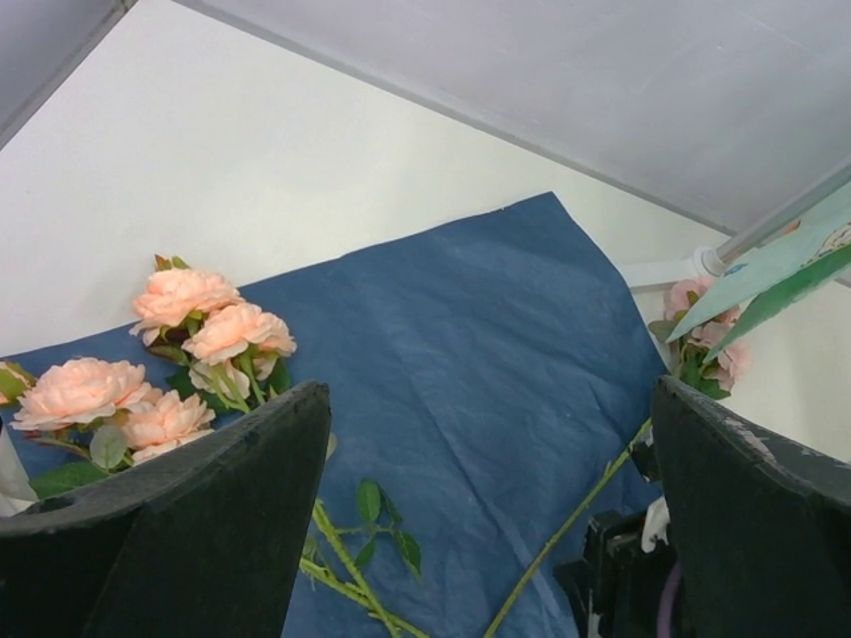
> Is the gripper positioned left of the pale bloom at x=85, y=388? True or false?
False.
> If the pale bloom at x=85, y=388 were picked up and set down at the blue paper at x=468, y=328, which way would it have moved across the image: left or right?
Right.
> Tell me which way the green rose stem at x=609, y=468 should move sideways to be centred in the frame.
Left.
